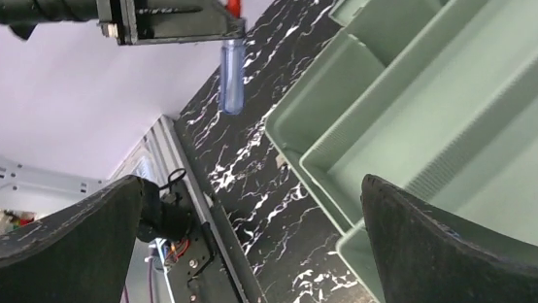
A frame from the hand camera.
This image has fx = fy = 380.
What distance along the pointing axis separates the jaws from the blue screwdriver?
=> 7 inches.
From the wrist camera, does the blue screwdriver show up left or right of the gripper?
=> Left.
